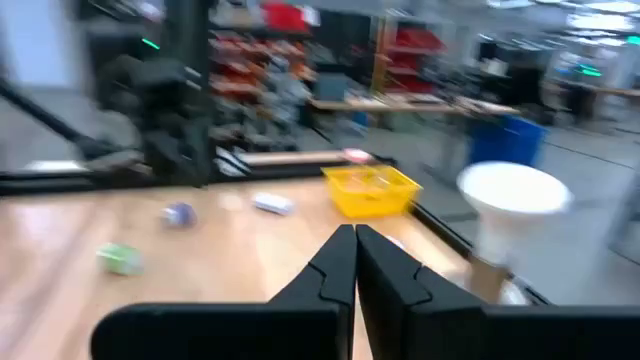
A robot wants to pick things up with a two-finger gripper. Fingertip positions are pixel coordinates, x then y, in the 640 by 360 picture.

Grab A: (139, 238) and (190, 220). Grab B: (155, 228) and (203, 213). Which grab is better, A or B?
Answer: B

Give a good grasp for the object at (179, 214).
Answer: [[163, 225], [196, 215]]

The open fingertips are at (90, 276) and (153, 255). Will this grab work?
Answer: Yes

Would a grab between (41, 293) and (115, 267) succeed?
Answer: No

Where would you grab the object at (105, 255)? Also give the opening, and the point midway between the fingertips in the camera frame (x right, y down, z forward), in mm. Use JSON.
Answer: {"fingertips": [[96, 263], [147, 267]], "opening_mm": 68, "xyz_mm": [-258, 109, 414]}

